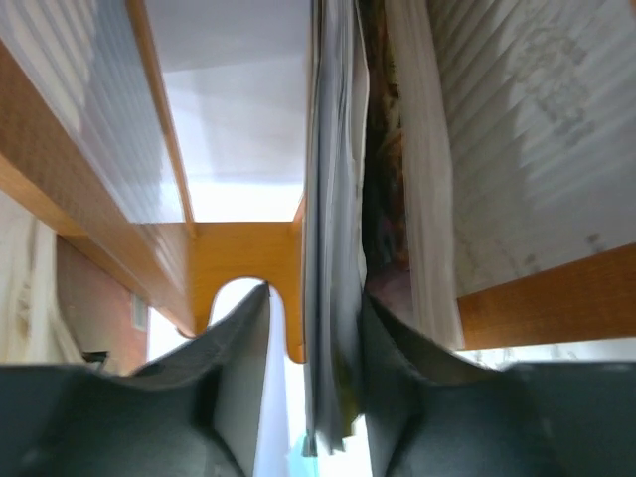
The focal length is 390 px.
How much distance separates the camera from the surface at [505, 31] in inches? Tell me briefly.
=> The depth is 6.0 inches.
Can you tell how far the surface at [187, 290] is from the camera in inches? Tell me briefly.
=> Estimated at 17.0 inches.
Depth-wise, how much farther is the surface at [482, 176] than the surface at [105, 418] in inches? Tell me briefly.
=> That's about 5.2 inches.
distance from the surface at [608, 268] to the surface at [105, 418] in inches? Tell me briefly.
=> Just about 4.1 inches.
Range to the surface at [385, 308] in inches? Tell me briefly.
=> The camera is 4.6 inches from the surface at [385, 308].
